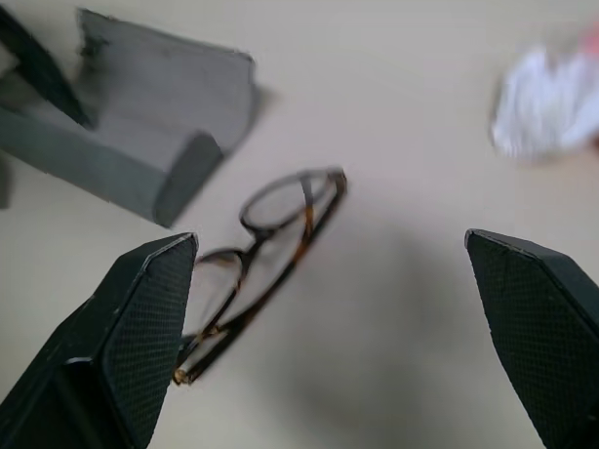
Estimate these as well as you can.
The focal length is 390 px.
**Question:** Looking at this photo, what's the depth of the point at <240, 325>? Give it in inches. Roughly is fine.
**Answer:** 7

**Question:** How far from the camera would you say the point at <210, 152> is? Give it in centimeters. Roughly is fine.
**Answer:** 23

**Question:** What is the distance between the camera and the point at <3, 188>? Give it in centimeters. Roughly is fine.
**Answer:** 23

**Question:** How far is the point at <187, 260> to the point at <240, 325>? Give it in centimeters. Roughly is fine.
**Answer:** 9

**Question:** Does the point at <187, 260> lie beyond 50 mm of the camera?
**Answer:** yes

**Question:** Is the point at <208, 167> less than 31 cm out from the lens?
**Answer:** yes

